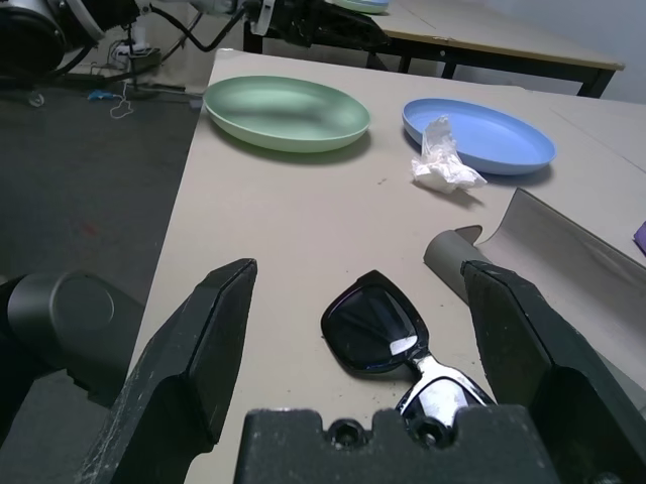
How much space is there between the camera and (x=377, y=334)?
0.22 metres

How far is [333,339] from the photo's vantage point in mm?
220

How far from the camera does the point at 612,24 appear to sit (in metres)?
1.61

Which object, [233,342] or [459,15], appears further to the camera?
[459,15]

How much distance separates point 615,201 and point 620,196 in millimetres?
23

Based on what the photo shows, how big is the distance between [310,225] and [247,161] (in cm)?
10.5

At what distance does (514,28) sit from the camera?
1485 mm

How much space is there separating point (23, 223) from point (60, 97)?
1136 millimetres

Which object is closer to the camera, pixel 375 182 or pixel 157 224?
pixel 375 182

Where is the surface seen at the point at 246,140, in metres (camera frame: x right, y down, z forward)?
(-0.071, -0.100, 0.392)

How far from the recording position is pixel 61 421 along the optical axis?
0.84 meters

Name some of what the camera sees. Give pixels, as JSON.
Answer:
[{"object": "grey glasses case", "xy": [549, 242]}]

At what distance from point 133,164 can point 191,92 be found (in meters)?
0.95

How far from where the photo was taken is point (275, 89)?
51.9 centimetres

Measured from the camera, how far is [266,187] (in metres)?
0.34

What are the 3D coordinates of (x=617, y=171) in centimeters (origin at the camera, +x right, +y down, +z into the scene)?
(38.4, -9.0, 50.6)

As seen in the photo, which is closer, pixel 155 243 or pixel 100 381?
pixel 100 381

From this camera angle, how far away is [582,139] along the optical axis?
0.59m
